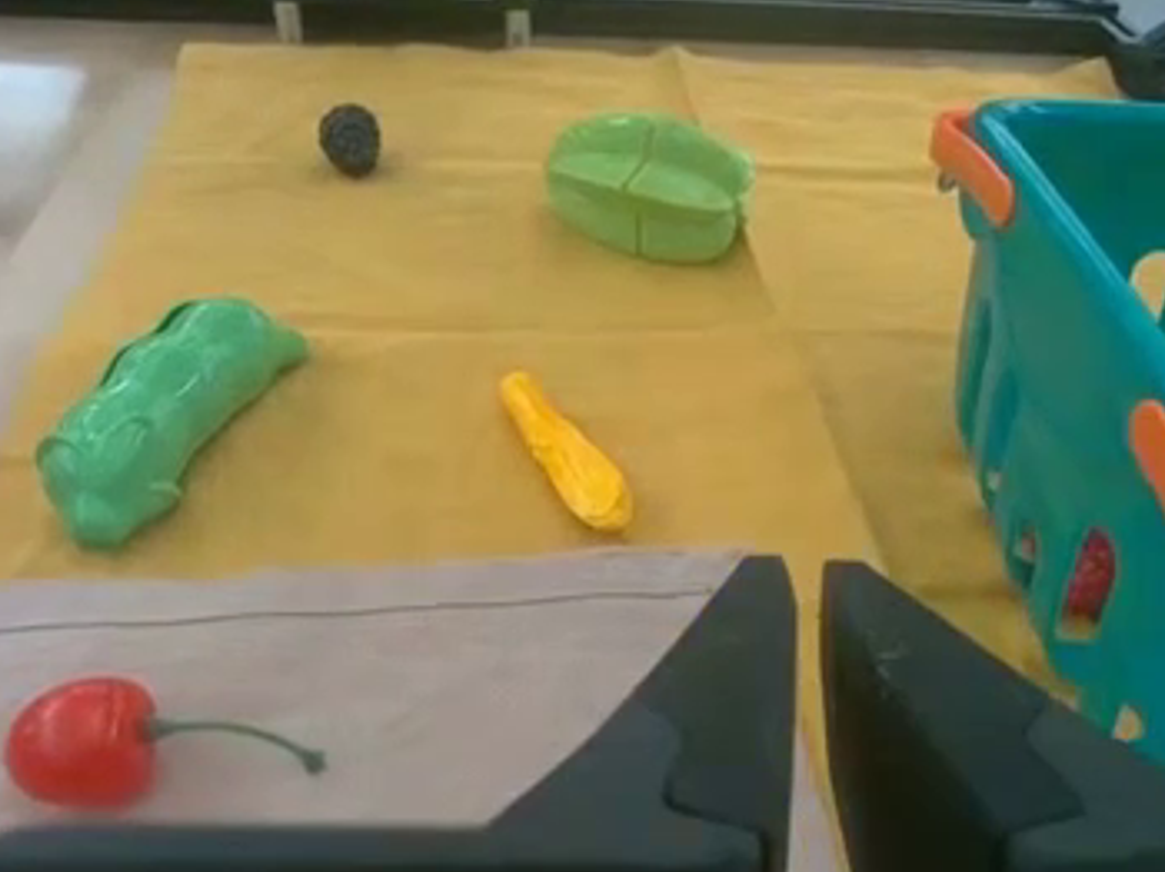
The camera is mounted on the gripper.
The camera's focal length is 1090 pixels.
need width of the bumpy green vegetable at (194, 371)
Roughly 2.9 centimeters.
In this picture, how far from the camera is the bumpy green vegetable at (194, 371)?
The bumpy green vegetable at (194, 371) sits about 27.6 centimeters away.
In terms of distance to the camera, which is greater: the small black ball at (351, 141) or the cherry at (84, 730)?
The small black ball is the more distant one.
